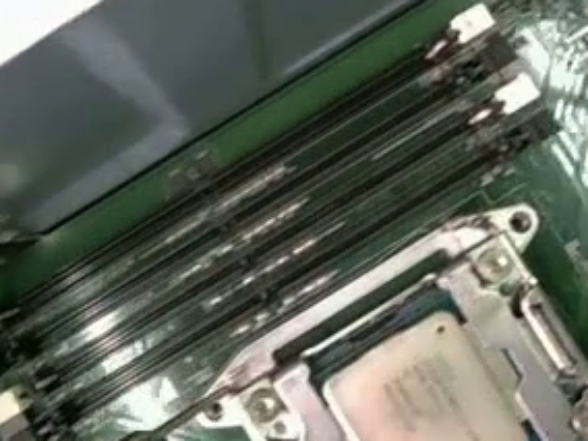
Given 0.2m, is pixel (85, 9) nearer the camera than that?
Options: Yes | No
Yes
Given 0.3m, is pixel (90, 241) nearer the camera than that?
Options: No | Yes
Yes
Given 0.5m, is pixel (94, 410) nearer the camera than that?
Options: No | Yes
Yes
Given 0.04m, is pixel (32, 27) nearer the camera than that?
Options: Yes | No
No
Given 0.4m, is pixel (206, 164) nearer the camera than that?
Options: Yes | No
Yes
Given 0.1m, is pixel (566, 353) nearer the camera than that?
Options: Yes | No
No
